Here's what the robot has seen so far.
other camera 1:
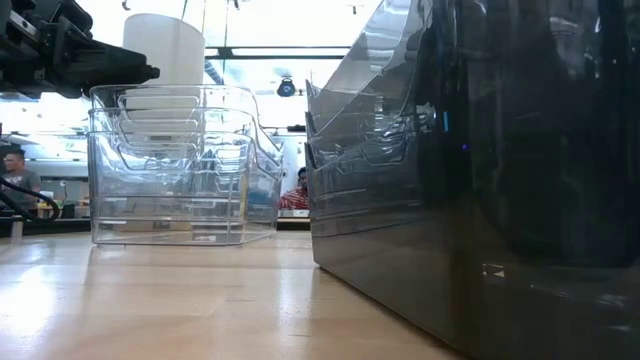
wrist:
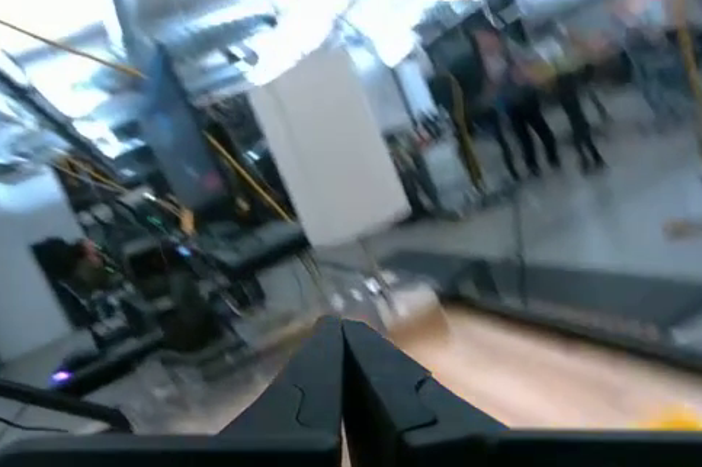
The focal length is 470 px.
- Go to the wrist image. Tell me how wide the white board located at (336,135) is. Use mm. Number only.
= 144
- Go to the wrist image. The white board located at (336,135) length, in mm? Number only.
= 241
